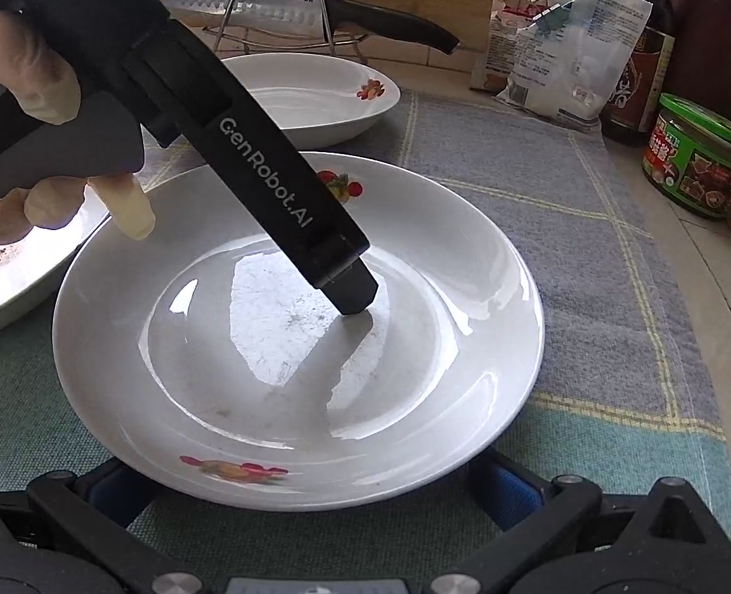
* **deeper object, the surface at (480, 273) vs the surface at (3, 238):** surface at (480, 273)
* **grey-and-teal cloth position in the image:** (588, 235)
